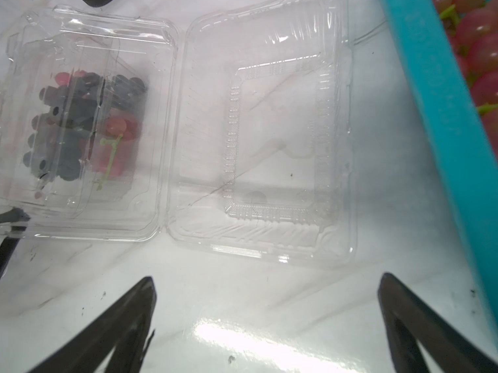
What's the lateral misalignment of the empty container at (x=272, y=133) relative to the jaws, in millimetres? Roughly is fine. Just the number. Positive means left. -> -7
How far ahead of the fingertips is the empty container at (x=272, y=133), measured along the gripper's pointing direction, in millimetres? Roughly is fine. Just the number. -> 136
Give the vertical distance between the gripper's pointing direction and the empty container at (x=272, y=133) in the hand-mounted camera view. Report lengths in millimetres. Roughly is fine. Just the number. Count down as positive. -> -24
